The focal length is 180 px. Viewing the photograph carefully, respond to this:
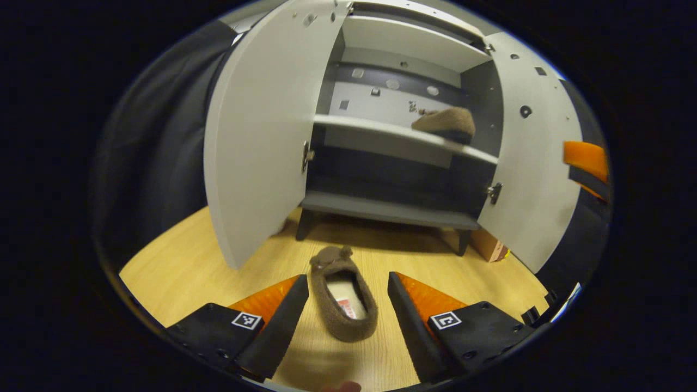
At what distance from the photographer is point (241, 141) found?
143 mm

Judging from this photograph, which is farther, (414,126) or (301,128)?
(414,126)

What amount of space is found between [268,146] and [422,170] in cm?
57.0

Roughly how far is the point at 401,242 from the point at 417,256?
0.079 m

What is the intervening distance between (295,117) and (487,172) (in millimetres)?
506

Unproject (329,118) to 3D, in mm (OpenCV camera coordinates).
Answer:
(-40, -197, 333)

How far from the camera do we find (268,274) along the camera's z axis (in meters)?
0.316

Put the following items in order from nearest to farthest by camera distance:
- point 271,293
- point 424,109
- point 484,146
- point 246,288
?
point 271,293 < point 246,288 < point 484,146 < point 424,109

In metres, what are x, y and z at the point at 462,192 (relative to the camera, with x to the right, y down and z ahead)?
(0.387, -0.029, 0.506)

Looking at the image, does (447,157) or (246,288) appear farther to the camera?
(447,157)

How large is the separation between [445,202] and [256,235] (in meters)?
0.549

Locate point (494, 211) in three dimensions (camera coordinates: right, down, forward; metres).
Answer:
(0.375, 0.034, 0.334)

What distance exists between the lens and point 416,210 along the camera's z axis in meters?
0.437

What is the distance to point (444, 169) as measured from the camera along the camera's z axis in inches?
23.62

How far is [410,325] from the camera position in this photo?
0.241 feet

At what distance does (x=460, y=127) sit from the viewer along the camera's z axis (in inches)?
11.17

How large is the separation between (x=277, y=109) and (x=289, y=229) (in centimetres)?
39.6

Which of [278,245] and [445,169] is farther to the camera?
[445,169]

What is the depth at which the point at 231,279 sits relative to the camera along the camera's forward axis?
268 mm

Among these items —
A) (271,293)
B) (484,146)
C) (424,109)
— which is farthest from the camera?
(424,109)

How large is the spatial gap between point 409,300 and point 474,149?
0.409 metres

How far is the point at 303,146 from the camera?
331 millimetres

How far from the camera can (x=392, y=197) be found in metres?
0.507
